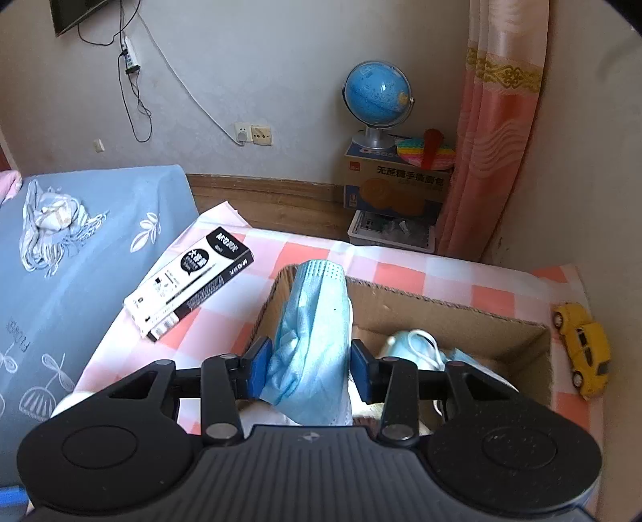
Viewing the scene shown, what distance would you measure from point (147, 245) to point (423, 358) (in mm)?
702

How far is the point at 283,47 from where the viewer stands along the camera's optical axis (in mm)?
819

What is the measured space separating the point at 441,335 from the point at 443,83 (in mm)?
923

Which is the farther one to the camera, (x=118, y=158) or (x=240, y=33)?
(x=118, y=158)

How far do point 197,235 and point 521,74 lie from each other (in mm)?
665

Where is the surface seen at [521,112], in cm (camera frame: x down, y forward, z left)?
(-34.0, 44.3, -44.0)

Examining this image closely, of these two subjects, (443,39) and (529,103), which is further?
(443,39)

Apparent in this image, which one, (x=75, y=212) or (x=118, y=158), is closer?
(x=75, y=212)

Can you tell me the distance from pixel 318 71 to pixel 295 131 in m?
0.27

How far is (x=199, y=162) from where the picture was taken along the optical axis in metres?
1.33

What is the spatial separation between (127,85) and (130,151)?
423 millimetres

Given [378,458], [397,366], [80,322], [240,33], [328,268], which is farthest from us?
[240,33]

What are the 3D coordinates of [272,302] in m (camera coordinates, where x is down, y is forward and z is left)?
(0.021, 0.223, 0.030)

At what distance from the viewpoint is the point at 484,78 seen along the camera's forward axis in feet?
1.40

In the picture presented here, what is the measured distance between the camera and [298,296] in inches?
5.33

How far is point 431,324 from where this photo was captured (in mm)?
228

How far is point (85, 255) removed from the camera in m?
0.52

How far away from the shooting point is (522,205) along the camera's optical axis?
537mm

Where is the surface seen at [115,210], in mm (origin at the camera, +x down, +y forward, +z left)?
(-153, 596, 472)

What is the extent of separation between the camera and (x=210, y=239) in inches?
13.65

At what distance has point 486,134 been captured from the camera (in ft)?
1.66

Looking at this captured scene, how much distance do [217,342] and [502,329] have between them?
0.26 meters

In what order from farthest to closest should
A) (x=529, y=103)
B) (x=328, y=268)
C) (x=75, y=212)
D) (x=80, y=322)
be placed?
1. (x=75, y=212)
2. (x=80, y=322)
3. (x=529, y=103)
4. (x=328, y=268)
